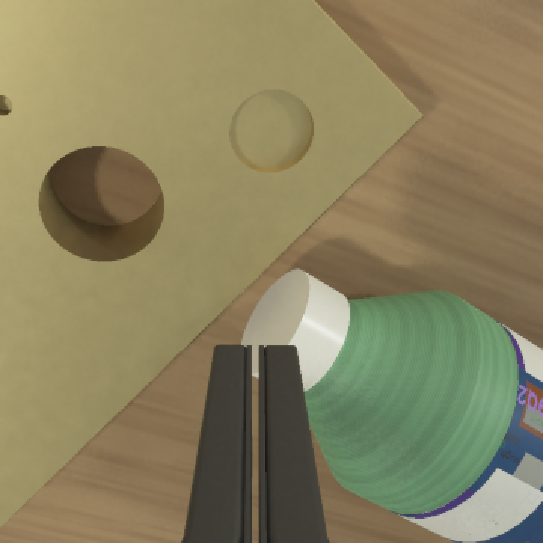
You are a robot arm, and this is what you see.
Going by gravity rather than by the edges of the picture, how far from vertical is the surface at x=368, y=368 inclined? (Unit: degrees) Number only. 49
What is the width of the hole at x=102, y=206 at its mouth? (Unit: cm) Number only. 3
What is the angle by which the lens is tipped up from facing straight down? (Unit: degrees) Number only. 29
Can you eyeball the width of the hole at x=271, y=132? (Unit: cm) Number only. 2
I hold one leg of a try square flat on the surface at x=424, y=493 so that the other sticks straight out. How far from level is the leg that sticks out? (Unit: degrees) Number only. 72
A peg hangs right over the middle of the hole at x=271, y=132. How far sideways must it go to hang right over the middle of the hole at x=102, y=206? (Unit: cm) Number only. 4
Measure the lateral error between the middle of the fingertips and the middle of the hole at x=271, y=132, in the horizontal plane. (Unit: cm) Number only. 2
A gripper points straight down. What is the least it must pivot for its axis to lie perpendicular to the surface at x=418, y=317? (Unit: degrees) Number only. 81
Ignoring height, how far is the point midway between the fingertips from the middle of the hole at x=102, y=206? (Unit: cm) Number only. 3
